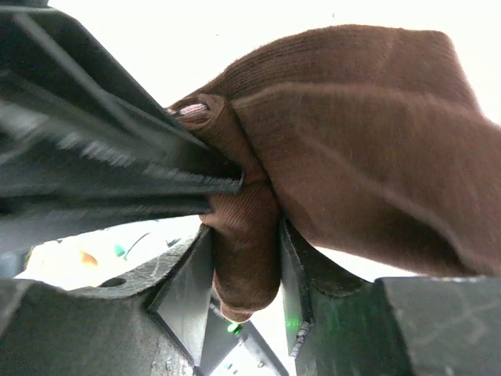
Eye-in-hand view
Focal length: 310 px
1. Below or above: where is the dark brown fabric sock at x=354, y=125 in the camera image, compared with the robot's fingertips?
Above.
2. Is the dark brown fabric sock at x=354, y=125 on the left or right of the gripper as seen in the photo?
Right.
